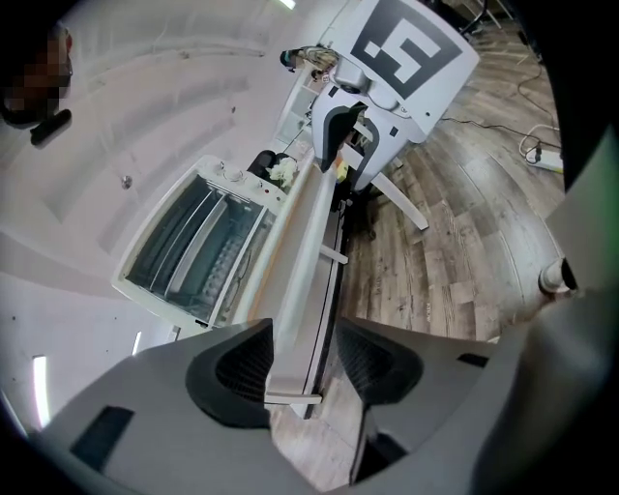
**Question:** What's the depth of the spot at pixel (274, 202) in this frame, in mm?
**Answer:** 396

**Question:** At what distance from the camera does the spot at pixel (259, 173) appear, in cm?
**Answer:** 117.3

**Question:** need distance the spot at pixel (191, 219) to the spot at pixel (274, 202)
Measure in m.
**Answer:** 0.222

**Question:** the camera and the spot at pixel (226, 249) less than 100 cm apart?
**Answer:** yes

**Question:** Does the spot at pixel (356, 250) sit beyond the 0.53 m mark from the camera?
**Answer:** yes

